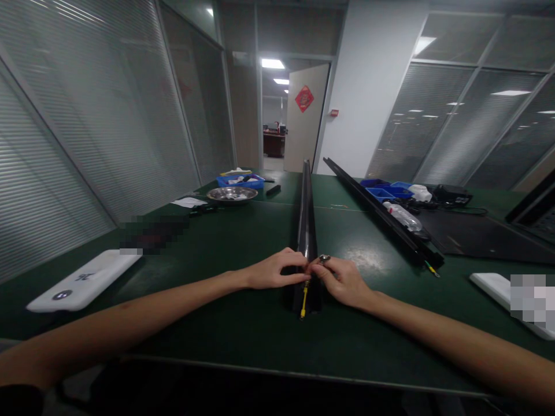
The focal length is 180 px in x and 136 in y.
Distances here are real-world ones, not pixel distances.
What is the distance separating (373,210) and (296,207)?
31.3 centimetres

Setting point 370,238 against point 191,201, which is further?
point 191,201

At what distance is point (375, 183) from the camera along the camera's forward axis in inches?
37.56

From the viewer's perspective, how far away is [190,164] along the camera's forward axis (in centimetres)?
235.8

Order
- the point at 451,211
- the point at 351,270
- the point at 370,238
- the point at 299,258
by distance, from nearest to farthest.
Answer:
the point at 351,270 < the point at 299,258 < the point at 370,238 < the point at 451,211

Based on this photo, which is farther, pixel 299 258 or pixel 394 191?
pixel 394 191

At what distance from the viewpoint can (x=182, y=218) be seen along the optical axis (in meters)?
0.64

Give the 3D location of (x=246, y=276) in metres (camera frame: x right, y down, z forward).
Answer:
(-0.053, 0.163, 0.338)

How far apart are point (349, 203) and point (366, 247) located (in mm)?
361

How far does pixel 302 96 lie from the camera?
2.79 metres

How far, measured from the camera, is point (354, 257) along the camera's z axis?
1.463ft

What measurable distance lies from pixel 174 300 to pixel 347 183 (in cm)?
100.3

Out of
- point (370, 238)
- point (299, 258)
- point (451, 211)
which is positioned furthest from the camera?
point (451, 211)

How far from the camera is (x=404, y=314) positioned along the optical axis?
25.6 cm

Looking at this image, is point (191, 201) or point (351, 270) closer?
point (351, 270)

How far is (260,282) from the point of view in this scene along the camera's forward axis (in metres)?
0.33

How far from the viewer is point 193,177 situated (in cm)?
246.9

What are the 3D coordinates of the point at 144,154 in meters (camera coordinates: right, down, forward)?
(-1.189, -0.646, 1.832)

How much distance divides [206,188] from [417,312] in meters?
0.94

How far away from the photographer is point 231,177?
3.020 feet

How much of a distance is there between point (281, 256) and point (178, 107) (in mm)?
2362

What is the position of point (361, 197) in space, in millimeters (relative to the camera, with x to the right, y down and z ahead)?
(409, -70, 814)

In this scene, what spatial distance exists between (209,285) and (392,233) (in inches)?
21.30
